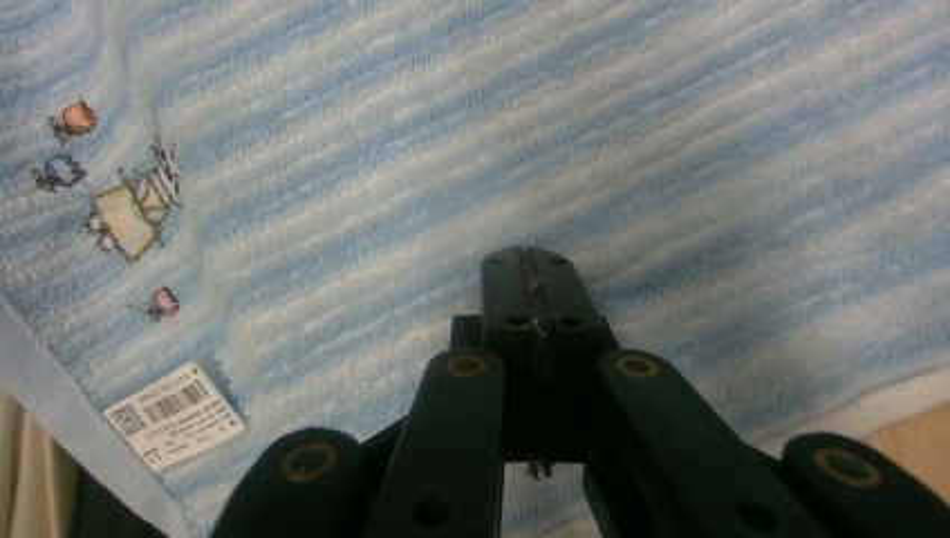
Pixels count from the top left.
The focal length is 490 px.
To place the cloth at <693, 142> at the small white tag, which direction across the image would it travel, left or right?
left
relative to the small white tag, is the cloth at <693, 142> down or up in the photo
up
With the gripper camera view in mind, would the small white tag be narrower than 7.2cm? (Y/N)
Y
